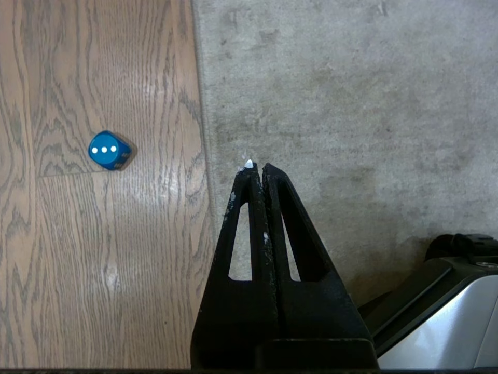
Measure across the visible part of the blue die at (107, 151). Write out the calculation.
Actual span ≈ 5.0 cm
Edge pixels: (99, 164), (118, 137)
Span in the image = √((118 - 99)² + (164 - 137)²) = 33 px
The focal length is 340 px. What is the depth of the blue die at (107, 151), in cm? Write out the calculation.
Distance from the camera = focal length × actual span / span in the image = 340 × 5.0 / 33 = 51.5 cm
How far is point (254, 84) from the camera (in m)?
0.560
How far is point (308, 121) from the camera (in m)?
0.560
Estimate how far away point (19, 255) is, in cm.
57.5
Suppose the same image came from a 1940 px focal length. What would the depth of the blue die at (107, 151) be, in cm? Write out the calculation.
Distance from the camera = focal length × actual span / span in the image = 1940 × 5.0 / 33 = 293.9 cm
